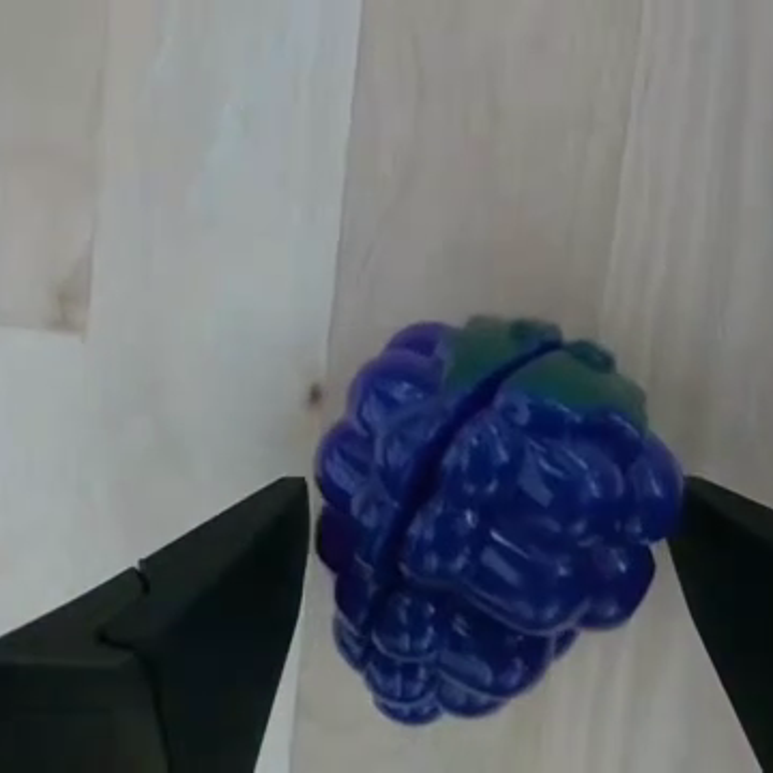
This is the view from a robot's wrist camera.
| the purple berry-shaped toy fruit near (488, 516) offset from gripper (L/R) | 3 mm to the left |
